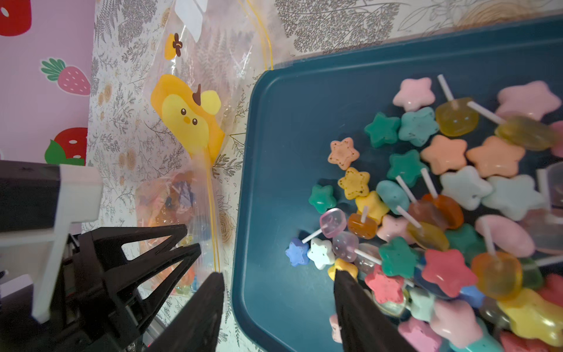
- In the approach direction, what's the distance between the fingertips and the green star near (382, 128)? Answer in a sentence.
- Ignoring sideways offset, the green star near (382, 128) is ahead of the fingertips along the tool axis by 0.079 meters.
- lateral offset of the blue tray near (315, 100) from the gripper fingers? Answer in a sentence.
- The left-right offset of the blue tray with respect to the end effector is 0.034 meters to the right.
- Which horizontal and vertical shift centers the end effector on the green star near (382, 128)? Answer in a sentence.
- The gripper is lined up with the green star near (382, 128) once it moves 0.074 meters to the right and 0.050 meters up.
- depth from camera for the blue tray
Answer in a sentence.
- The range from the camera to the blue tray is 0.185 meters.
- Up or down, in the image from the gripper's camera, to point the fingers at the blue tray? Answer in a sentence.
- To face the blue tray head-on, the arm should shift in its camera frame up.
